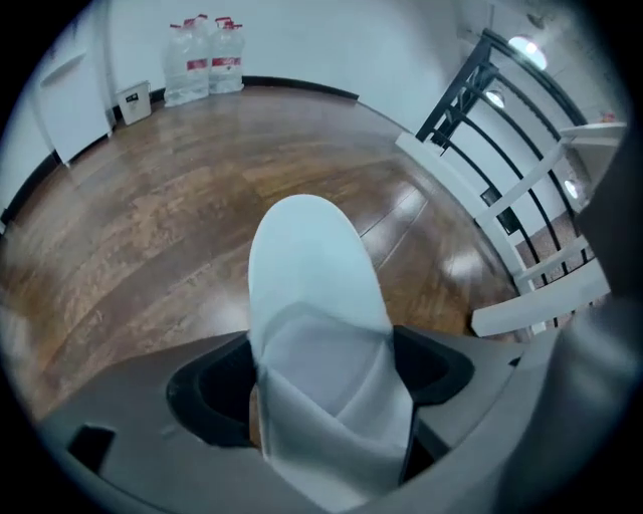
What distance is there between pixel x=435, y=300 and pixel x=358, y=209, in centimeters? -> 27.2 cm
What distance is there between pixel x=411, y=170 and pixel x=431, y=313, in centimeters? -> 69.8 cm
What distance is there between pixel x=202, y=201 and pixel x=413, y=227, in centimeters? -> 50.1 cm
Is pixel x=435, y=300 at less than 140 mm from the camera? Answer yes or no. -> no
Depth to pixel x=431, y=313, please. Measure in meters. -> 0.262 m
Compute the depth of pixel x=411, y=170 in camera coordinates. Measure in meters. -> 0.635 m
